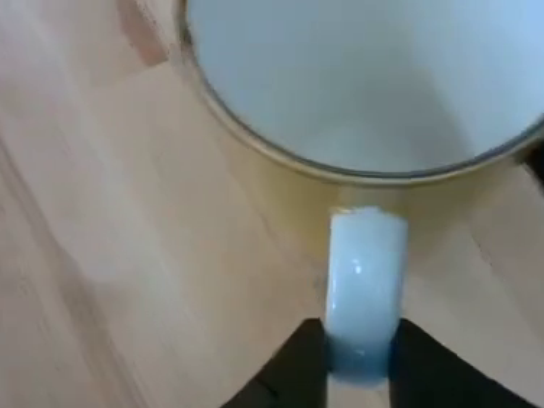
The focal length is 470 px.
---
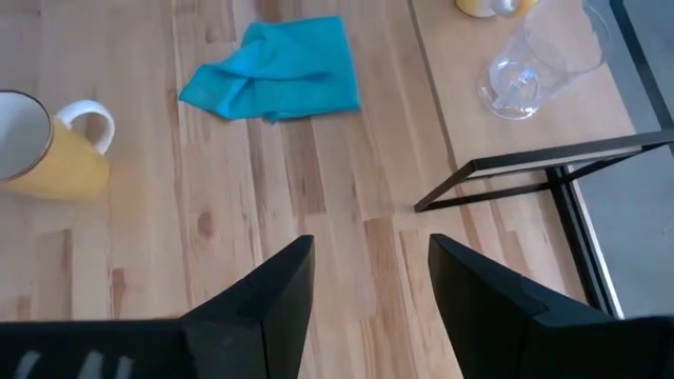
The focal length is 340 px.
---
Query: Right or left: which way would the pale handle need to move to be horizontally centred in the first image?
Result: Left
